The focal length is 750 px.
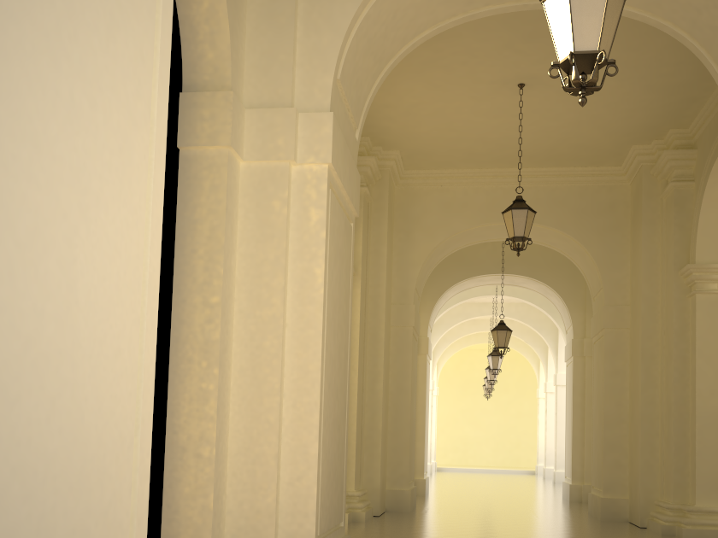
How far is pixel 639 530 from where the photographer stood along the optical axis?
11652mm

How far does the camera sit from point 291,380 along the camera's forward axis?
19.5 ft

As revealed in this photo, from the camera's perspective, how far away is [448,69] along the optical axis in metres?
11.1

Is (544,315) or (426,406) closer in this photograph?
(426,406)

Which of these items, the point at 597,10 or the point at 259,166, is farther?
the point at 259,166

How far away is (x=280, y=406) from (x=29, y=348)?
3.87 metres

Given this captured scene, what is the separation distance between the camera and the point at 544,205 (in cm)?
1462

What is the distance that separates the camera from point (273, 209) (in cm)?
617

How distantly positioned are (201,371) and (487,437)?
117ft

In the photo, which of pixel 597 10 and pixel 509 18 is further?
pixel 509 18

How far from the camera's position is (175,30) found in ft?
20.0

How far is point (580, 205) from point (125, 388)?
13.0m

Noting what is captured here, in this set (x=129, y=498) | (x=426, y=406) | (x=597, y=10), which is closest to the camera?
(x=129, y=498)

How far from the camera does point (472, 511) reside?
47.0 ft

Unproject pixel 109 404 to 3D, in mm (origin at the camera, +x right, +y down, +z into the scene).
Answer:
(-840, 455, 2502)

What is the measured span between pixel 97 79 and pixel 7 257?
0.79 metres

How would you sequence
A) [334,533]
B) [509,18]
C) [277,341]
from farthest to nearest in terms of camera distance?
[509,18], [334,533], [277,341]

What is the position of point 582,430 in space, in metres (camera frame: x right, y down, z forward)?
(5.46, 3.92, 17.79)

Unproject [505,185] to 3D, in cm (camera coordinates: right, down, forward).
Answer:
(283, -158, 1482)

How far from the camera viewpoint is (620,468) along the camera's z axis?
1328cm

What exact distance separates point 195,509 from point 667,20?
614 cm

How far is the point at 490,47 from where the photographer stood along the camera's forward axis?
10492 millimetres

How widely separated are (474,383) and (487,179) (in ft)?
88.1
